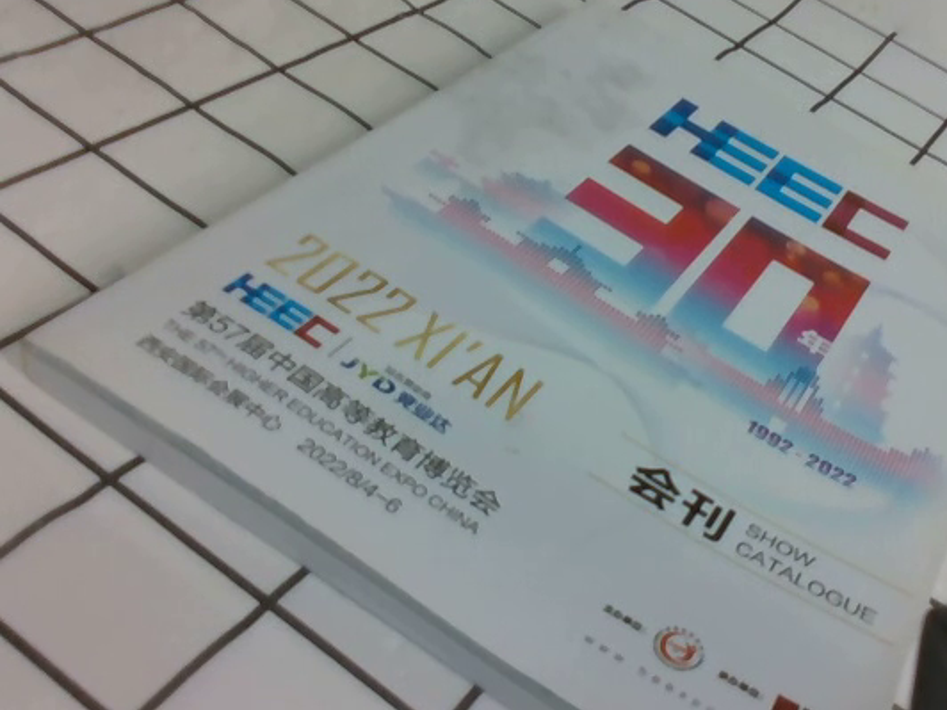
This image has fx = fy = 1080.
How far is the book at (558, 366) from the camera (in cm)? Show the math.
Real span ≈ 21.4 cm
Endpoints: (246, 206), (938, 561)
Apparent span = √((938 - 246)² + (561 - 206)²) = 778 px
Distance from the camera = focal length · real span / apparent span = 1080 · 21.4 / 778 = 29.7 cm
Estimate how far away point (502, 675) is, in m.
0.24
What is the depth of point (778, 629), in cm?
26.5
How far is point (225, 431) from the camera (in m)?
0.25
